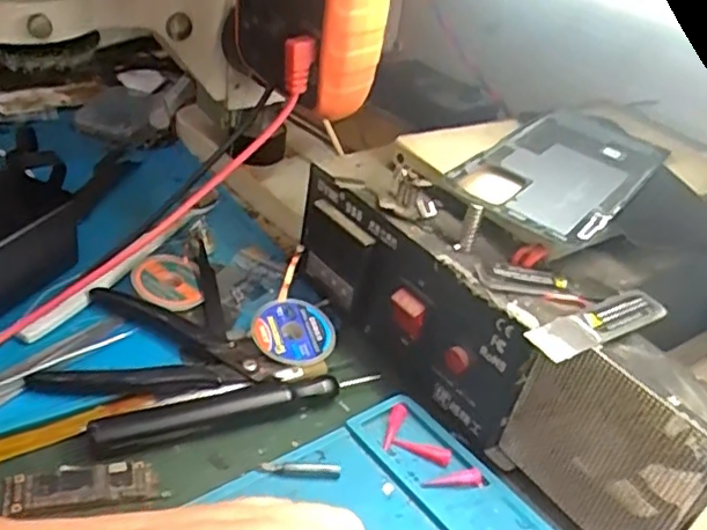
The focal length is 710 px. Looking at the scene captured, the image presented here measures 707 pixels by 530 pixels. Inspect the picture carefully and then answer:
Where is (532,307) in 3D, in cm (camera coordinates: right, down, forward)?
(7.7, 1.8, 31.3)

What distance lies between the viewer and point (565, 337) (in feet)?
0.968

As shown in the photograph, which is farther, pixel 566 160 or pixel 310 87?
pixel 566 160

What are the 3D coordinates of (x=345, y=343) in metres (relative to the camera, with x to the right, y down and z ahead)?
(-0.005, 0.044, 0.401)

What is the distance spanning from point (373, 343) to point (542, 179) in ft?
0.403

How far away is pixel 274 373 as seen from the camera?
0.366 m

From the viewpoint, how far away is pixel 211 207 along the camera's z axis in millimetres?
482

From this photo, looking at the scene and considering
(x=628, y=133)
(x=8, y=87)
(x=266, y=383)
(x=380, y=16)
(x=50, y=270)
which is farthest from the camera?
(x=8, y=87)

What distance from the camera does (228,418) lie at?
0.336m

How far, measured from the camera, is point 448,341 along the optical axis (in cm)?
33.9

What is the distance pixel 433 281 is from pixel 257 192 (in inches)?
7.93

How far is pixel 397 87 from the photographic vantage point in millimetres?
627

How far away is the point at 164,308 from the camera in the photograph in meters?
0.389

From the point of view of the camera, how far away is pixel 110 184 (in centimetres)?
50.0

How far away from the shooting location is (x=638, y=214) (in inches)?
14.34

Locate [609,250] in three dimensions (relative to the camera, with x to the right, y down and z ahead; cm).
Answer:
(12.4, -0.7, 35.7)

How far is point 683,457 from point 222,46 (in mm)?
320

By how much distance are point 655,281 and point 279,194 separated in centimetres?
24.3

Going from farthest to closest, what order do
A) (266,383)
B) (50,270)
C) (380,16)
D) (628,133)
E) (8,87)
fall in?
(8,87) → (628,133) → (50,270) → (266,383) → (380,16)

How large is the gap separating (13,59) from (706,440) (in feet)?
1.178

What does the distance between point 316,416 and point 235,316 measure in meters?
0.083

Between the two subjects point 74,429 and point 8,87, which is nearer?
point 74,429

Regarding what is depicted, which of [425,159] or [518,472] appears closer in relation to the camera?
[518,472]
